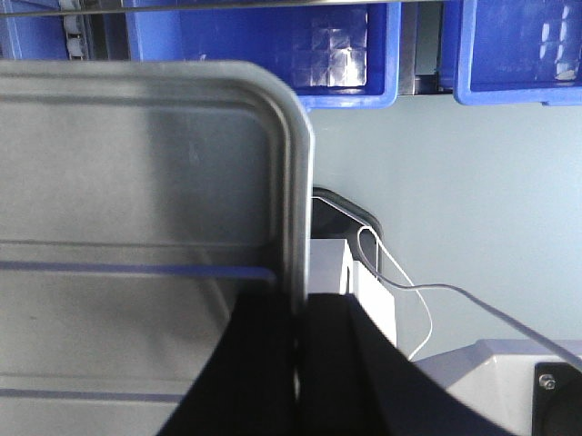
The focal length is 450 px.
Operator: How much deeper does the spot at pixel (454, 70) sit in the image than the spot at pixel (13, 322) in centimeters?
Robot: 49.5
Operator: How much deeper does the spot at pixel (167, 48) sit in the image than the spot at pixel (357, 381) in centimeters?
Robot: 62.7
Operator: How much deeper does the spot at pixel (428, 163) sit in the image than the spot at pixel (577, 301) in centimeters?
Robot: 15.8
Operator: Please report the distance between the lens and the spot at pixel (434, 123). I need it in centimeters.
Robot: 101.3
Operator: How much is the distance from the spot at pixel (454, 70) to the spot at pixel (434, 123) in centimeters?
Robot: 39.4
